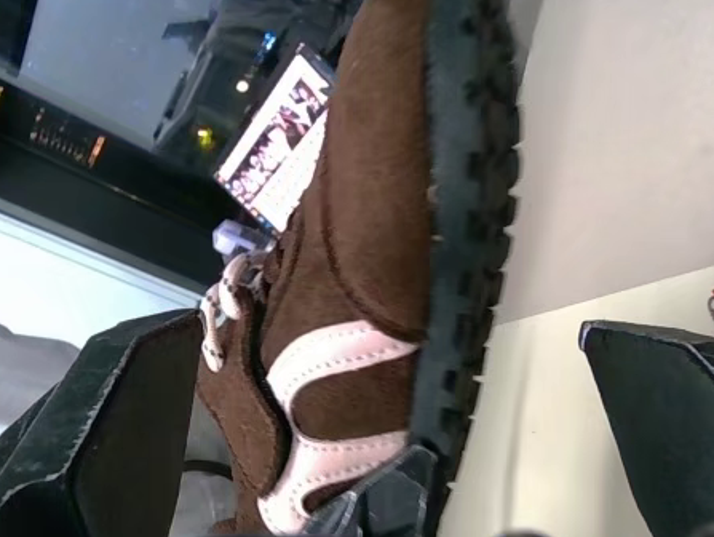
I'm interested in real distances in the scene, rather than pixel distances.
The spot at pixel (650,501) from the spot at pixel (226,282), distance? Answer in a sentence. The real-world distance between the spot at pixel (650,501) and the spot at pixel (226,282) is approximately 0.103 m.
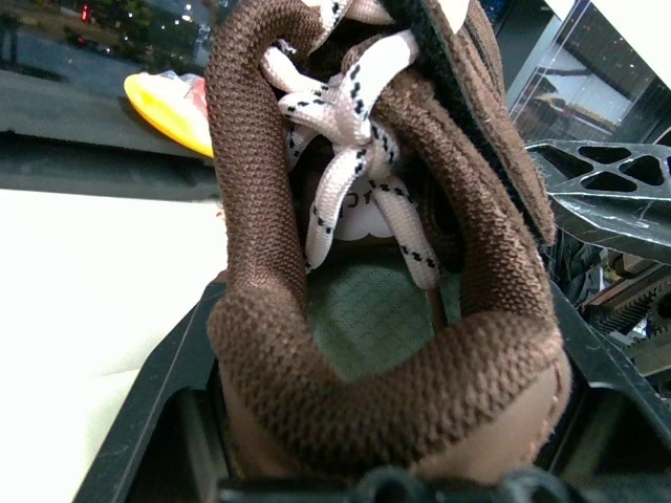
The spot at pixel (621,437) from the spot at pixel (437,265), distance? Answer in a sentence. The real-world distance between the spot at pixel (621,437) and the spot at pixel (437,265) is approximately 0.037 m.
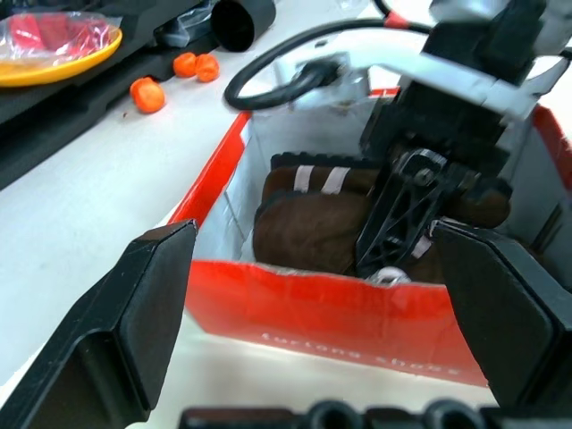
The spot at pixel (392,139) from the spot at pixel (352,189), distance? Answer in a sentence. The real-world distance between the spot at pixel (392,139) and the spot at pixel (352,189) is approximately 0.049 m.
